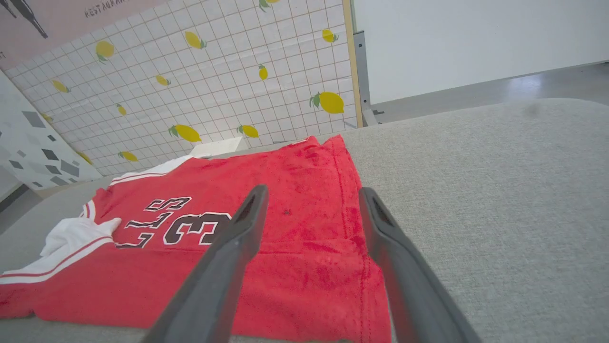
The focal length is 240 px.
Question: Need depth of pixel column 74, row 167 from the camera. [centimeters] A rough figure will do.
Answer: 113 cm.

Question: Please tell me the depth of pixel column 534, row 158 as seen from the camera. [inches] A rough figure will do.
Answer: 9 in.

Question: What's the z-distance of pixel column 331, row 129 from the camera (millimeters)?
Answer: 913 mm.

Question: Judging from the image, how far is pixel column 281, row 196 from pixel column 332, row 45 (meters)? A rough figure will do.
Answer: 0.63 m.

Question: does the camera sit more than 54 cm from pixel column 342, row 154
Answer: No.

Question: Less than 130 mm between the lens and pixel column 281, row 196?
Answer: No.

